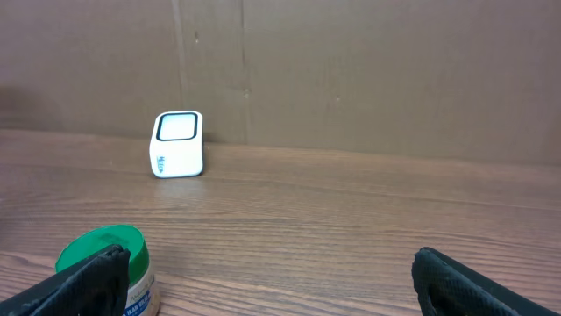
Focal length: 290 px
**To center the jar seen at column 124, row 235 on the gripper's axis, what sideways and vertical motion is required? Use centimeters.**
14.0 cm left; 10.0 cm down.

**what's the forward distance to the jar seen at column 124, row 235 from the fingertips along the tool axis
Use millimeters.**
Roughly 130 mm.

